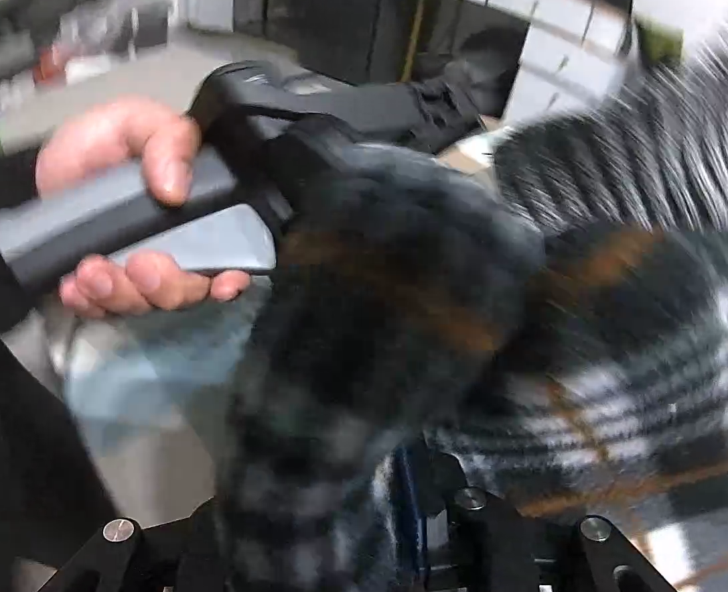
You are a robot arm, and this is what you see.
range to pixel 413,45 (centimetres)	160
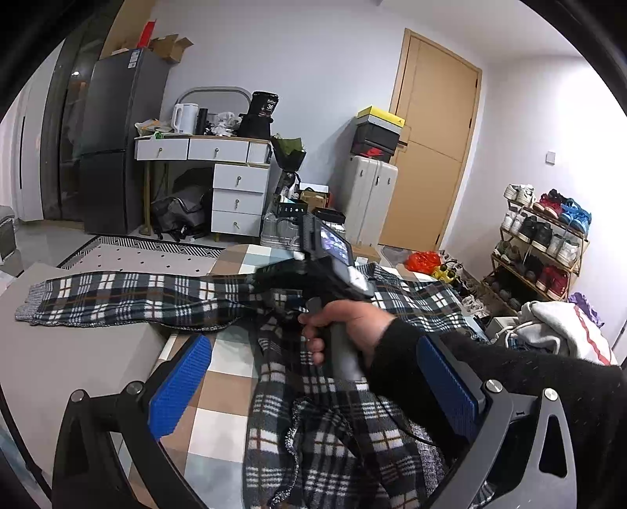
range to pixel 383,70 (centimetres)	135
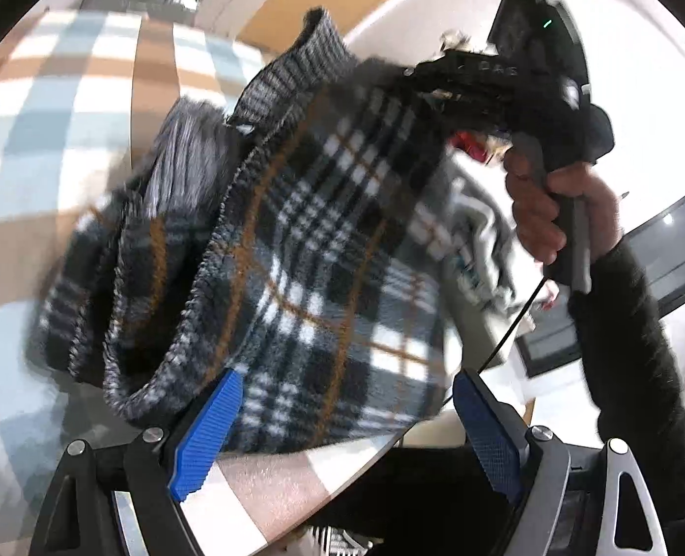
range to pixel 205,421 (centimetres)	8
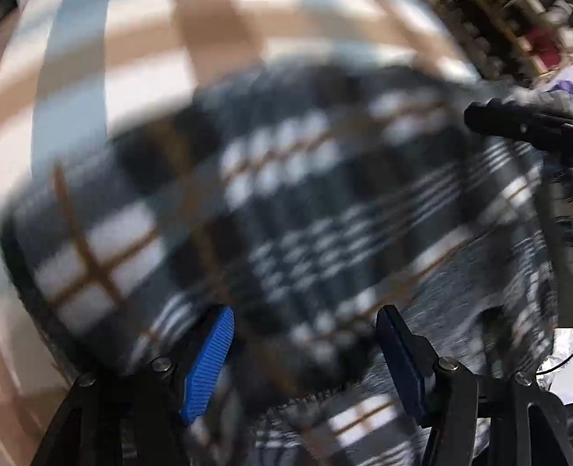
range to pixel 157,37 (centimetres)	9
